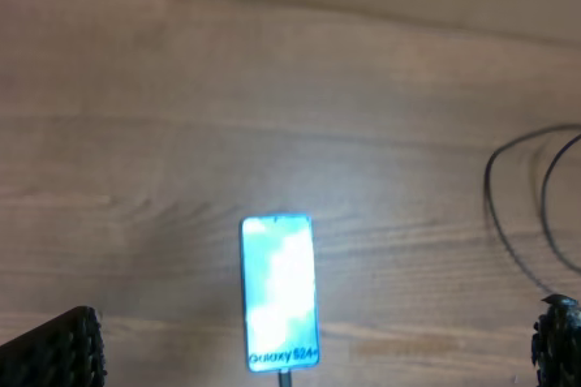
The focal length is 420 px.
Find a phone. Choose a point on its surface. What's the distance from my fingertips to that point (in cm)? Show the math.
Where the fingertips would meet: pixel (303, 330), depth ≈ 9.5 cm
Phone: pixel (278, 252), depth ≈ 45.6 cm
Ahead = object depth - fingertip depth = 45.6 - 9.5 = 36.1 cm
Right of the fingertips ≈ -3.1 cm
Down from the fingertips ≈ 4.3 cm
Straight-line distance = √(ahead² + right² + down²) = √(36.1² + (-3.1)² + 4.3²) = 36.5 cm
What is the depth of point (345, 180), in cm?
49.3
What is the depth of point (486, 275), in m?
0.497
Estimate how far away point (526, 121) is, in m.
0.548
